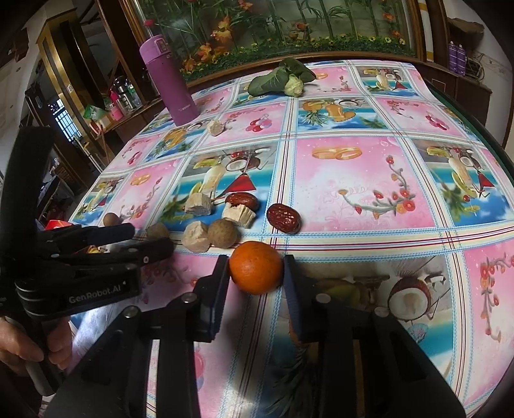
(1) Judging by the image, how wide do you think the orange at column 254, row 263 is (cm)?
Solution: The orange at column 254, row 263: about 3.0 cm.
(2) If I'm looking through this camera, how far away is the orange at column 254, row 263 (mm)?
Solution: Somewhere near 104 mm.
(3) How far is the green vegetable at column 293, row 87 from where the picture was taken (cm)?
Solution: Around 30.1 cm.
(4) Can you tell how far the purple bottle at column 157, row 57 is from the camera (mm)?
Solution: Depth: 266 mm.
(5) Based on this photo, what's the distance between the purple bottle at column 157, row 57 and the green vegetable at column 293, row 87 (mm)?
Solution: About 276 mm.
